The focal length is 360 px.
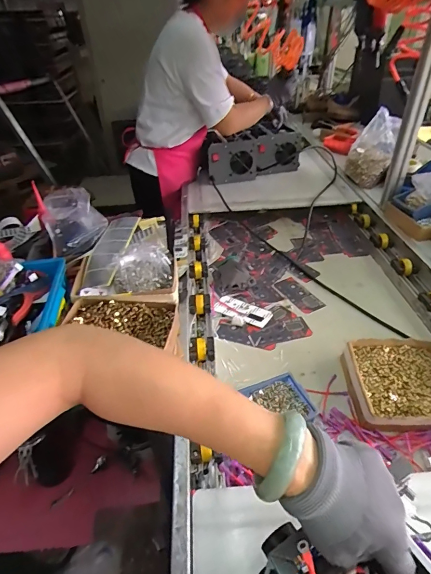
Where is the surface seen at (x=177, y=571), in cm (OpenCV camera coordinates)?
(-4.5, 33.3, 41.6)

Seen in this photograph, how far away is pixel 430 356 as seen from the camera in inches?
28.58

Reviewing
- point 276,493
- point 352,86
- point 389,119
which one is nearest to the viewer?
point 276,493

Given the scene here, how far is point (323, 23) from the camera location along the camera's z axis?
166.8cm

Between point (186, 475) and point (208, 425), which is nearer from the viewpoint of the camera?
point (208, 425)

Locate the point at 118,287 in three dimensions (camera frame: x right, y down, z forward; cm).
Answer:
(-22.1, 0.2, 81.0)

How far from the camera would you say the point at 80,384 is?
0.904 feet

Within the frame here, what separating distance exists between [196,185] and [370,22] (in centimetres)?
73.2

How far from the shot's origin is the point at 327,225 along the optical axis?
1.219 metres

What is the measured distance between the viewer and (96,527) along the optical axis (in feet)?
3.563

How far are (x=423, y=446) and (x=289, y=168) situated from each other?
1.095m

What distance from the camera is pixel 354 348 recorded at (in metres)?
0.739

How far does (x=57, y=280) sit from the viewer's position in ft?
2.473

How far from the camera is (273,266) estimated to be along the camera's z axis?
1065mm

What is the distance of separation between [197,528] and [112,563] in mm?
786

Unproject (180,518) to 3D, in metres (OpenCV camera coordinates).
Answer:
(-0.046, 0.302, 0.463)

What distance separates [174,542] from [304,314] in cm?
58.6

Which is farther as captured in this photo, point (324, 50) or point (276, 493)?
point (324, 50)

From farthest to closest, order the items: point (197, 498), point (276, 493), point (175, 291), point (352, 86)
point (352, 86) > point (175, 291) > point (197, 498) > point (276, 493)

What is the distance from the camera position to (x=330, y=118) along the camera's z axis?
189.8cm

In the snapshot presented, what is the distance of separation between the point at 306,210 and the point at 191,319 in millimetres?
643

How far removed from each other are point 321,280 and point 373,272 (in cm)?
15.6

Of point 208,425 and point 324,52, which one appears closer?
point 208,425
